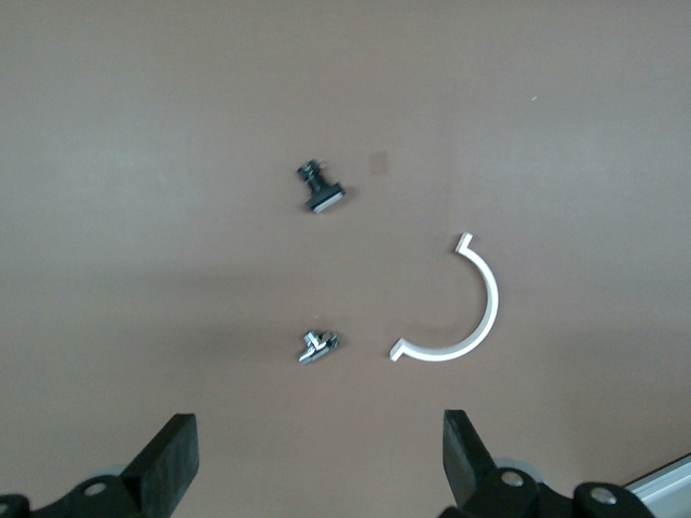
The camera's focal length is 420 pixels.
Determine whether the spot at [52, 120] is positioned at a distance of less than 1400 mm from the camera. yep
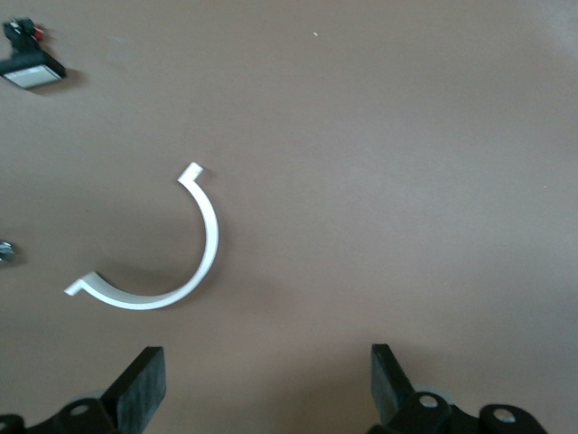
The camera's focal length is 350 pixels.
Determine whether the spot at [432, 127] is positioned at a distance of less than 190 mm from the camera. nope
